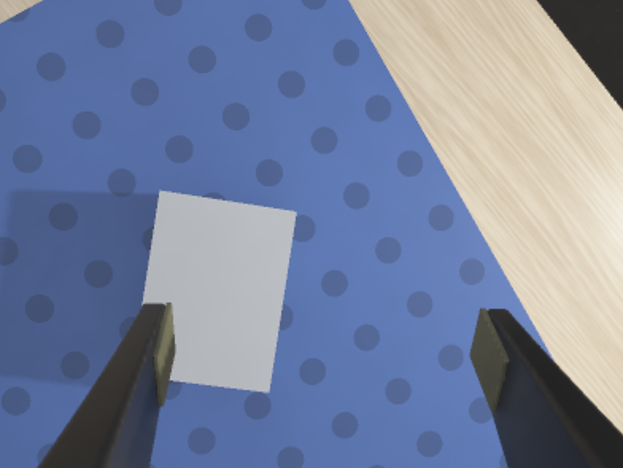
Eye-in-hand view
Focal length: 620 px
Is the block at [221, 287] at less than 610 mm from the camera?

yes

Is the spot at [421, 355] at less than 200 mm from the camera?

no

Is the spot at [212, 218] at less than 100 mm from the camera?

no

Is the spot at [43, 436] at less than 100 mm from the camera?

no

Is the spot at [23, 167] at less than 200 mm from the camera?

no

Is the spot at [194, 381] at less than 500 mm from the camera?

yes

